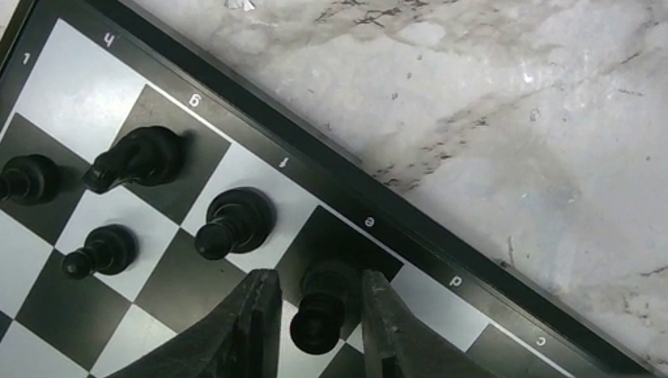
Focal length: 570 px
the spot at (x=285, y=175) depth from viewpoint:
17.1 cm
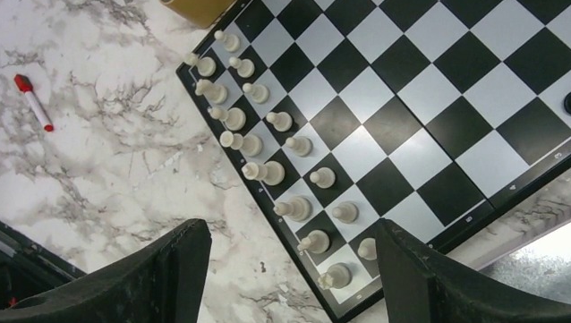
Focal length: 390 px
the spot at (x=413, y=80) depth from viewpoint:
27.6 cm
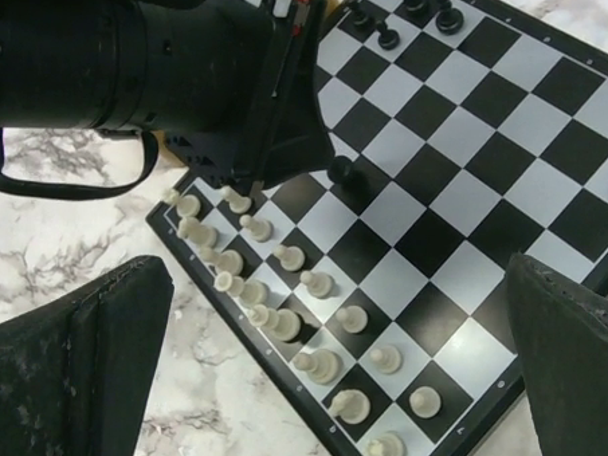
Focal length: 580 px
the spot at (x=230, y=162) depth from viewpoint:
26.1 cm
